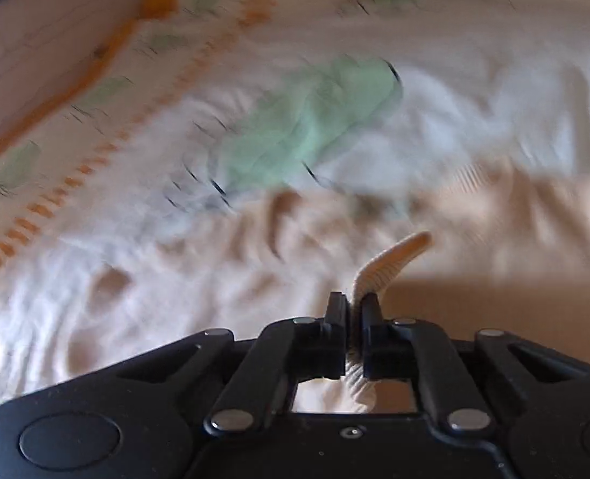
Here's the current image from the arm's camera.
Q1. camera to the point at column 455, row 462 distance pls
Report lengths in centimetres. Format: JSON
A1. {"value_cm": 5}

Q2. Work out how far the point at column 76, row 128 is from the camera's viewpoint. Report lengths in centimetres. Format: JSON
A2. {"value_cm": 76}

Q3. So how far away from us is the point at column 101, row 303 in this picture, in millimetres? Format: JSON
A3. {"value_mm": 346}

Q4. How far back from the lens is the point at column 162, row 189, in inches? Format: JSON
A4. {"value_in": 19}

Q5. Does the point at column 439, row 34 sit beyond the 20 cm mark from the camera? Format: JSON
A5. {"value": true}

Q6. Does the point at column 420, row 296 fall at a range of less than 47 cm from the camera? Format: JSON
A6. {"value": true}

